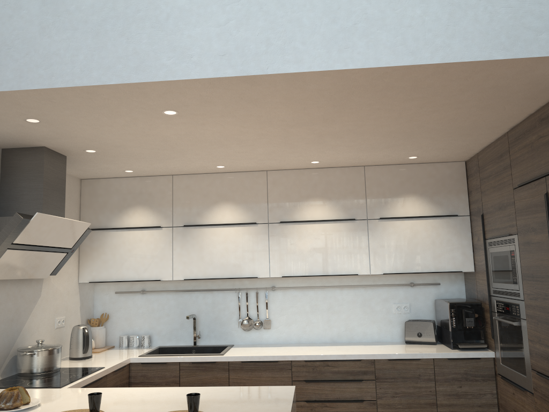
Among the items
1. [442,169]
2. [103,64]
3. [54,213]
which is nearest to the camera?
[103,64]

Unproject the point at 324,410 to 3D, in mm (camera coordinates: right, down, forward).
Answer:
(388, 1579, 3680)

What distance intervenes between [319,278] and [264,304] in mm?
564

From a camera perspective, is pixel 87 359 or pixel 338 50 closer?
pixel 338 50

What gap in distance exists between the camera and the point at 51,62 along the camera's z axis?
2272 mm

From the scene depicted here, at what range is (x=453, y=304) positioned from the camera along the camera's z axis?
12.5 ft

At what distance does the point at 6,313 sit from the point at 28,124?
53.8 inches

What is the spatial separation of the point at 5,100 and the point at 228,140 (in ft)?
4.40

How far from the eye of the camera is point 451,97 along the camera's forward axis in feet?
8.33

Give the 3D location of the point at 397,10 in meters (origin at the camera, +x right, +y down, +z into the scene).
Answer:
(0.56, -0.88, 2.16)

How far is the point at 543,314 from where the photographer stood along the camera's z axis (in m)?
2.81

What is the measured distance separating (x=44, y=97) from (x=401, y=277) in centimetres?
325

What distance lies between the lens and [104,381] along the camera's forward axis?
3395mm

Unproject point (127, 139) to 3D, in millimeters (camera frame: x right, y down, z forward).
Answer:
(-971, -441, 3138)

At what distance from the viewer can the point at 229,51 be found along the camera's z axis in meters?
2.20

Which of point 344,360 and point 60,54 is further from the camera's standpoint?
point 344,360

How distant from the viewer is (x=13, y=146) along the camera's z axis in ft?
10.6

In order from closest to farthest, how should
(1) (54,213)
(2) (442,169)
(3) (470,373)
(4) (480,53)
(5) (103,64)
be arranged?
(4) (480,53) < (5) (103,64) < (1) (54,213) < (3) (470,373) < (2) (442,169)

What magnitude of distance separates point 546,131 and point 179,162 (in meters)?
2.57

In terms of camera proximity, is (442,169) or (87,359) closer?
(87,359)

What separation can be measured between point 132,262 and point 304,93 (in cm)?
254

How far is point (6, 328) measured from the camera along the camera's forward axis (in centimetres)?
325

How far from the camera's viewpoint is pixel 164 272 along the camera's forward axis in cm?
420
